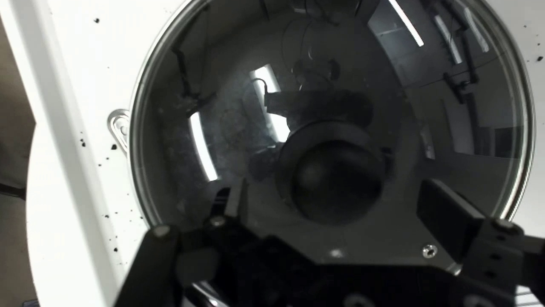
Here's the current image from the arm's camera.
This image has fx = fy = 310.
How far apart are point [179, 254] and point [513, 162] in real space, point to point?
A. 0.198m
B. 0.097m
A

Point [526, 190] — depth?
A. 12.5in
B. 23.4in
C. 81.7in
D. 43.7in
A

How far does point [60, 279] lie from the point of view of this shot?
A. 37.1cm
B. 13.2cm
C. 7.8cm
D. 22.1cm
A

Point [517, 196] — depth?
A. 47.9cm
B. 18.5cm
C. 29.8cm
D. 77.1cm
B

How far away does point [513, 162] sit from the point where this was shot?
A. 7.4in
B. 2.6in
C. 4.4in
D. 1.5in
A

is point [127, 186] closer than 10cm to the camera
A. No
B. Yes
A

